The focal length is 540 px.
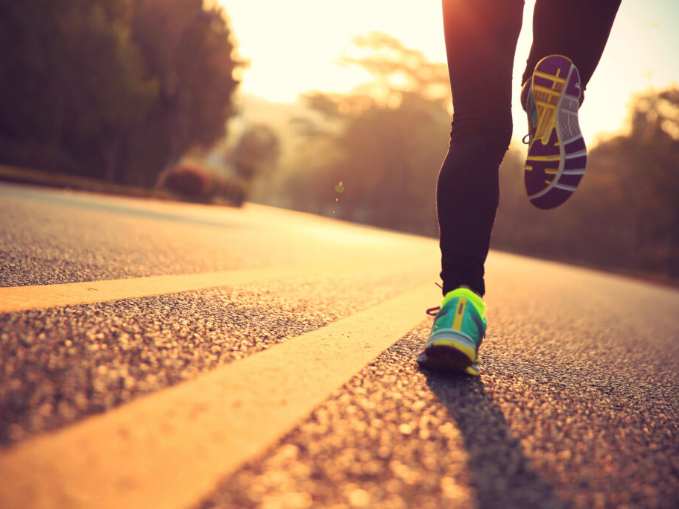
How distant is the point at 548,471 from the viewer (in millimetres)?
927

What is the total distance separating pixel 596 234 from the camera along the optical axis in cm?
4272

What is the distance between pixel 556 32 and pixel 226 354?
4.93 feet

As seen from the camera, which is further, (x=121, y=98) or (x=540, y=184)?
(x=121, y=98)

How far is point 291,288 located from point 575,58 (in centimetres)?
154

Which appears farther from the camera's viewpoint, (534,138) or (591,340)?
(591,340)

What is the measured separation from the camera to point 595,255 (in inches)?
1668

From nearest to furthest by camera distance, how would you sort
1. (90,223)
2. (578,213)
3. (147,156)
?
(90,223)
(147,156)
(578,213)

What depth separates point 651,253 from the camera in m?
37.3

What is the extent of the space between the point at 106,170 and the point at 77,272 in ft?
87.8

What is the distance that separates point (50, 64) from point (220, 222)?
17.0 metres

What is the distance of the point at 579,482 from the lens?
35.6 inches

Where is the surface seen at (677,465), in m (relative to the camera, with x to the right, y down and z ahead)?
(0.65, 0.40, 1.05)

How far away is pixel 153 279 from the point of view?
2.20m

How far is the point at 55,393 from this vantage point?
87 cm

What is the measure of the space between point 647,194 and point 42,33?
31.9 metres

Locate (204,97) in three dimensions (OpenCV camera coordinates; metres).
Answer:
(-7.48, -8.71, 29.75)

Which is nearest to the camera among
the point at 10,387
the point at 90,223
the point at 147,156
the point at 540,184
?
the point at 10,387

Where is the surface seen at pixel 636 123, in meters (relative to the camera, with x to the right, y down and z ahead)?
(18.31, -8.08, 33.82)

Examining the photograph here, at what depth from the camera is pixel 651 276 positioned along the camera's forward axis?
24672mm

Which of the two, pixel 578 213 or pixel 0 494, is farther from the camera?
pixel 578 213

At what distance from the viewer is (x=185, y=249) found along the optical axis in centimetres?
385

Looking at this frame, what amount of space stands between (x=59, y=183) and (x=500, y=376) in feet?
44.0
